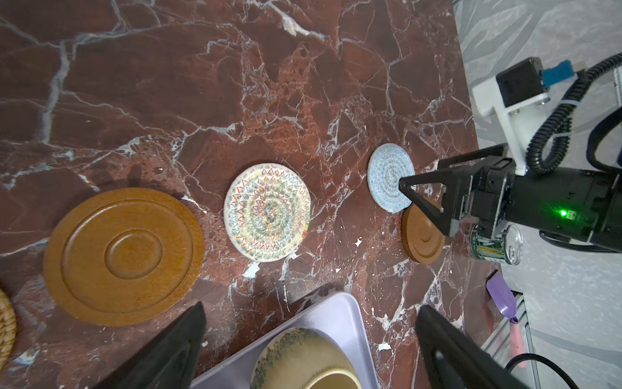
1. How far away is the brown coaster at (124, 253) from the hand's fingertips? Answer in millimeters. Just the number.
186
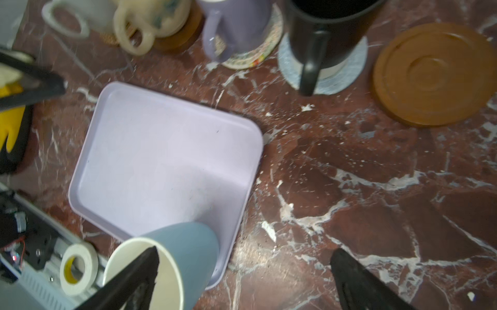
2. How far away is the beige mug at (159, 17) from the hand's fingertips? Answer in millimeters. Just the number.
288
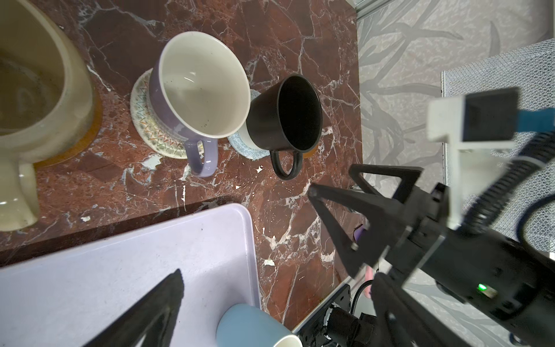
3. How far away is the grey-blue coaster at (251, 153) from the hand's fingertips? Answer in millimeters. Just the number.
239
